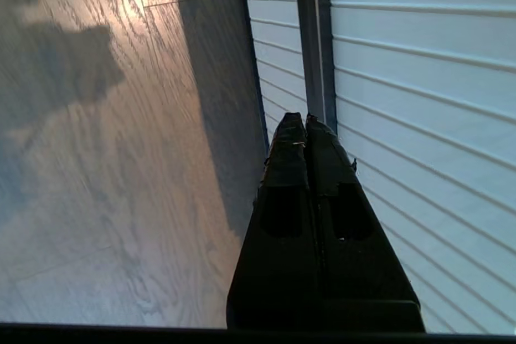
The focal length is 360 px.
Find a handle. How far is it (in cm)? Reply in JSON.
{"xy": [314, 29], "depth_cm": 23.9}
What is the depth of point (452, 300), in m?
0.218
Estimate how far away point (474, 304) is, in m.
0.204
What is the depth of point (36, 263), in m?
0.481
